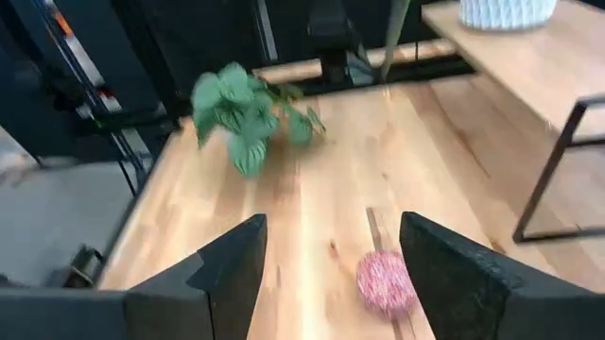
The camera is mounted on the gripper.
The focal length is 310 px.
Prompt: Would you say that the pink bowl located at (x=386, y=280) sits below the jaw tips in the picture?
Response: yes

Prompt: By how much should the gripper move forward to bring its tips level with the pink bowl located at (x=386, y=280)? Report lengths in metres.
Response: around 0.147m

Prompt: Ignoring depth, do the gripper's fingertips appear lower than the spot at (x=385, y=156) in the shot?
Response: yes

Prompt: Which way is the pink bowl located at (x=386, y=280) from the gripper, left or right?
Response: right

